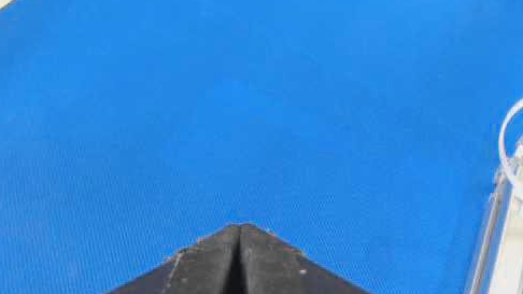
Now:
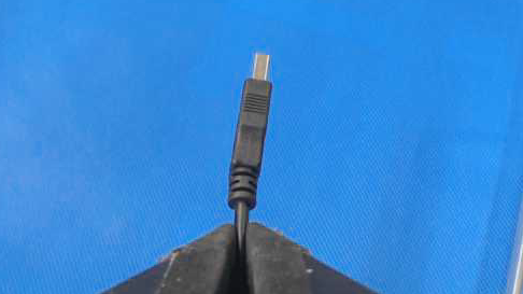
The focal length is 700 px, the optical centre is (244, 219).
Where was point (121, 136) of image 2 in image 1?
[89, 189]
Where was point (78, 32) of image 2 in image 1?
[63, 90]
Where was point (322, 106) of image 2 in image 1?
[284, 195]
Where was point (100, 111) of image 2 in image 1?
[73, 163]
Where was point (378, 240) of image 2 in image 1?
out of view
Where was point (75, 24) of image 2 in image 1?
[62, 83]
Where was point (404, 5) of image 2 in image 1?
[367, 122]
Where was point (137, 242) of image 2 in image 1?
[89, 290]
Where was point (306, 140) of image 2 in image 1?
[265, 222]
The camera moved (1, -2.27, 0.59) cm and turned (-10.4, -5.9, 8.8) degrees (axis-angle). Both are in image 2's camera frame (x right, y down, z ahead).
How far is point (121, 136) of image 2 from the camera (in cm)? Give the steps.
Same point in image 1: (89, 189)
Lens distortion: small
Corrected for the turn = (89, 189) rotated by (10.4, 5.9, -8.8) degrees = (148, 80)
Disparity in y = 80 - 136 = -56 px
Pixels from centre = 80 - 219 = -139 px
Depth = (focal length × move down - pixels from centre × move ahead) / disparity = (700 × (-2.27) - (-139) × 0.59) / (-56) = (-1589 - (-82.01)) / (-56) = -1506.99 / (-56) = 26.9 cm
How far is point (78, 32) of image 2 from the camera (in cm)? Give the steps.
Same point in image 1: (63, 90)
Lens distortion: small
Corrected for the turn = (63, 90) rotated by (10.4, 5.9, -8.8) degrees = (104, -17)
Disparity in y = -17 - 32 = -49 px
Pixels from centre = -17 - 219 = -236 px
Depth = (focal length × move down - pixels from centre × move ahead) / disparity = (700 × (-2.27) - (-236) × 0.59) / (-49) = (-1589 - (-139.24)) / (-49) = -1449.76 / (-49) = 29.6 cm
